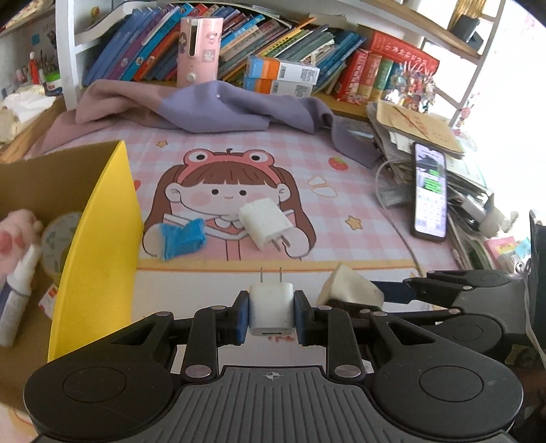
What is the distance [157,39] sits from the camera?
38.0cm

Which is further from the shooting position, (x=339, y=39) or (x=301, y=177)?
(x=339, y=39)

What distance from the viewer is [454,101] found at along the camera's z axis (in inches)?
18.30

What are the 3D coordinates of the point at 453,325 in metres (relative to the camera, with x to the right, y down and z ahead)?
(0.099, 0.051, 0.109)

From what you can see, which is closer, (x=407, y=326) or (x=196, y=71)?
(x=407, y=326)

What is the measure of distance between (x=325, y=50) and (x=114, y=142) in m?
0.494

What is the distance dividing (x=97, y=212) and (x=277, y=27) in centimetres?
51.7

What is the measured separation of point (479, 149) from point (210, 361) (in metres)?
1.043

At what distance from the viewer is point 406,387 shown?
4.8 centimetres

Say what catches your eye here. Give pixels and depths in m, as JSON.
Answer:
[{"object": "yellow cardboard box", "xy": [99, 245], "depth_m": 0.146}, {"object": "pink desk mat", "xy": [341, 218], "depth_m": 0.338}, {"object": "small white charger", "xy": [271, 308], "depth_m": 0.124}]

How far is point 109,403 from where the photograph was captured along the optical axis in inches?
1.60

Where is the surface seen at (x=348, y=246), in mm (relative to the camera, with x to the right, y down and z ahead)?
(93, 14, 309)

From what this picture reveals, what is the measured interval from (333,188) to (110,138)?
15.72 inches

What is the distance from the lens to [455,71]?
1.489 ft

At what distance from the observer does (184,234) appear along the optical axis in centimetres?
25.1

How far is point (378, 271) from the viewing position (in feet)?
0.960

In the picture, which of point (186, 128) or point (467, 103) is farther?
point (467, 103)

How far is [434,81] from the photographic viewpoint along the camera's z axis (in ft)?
1.582
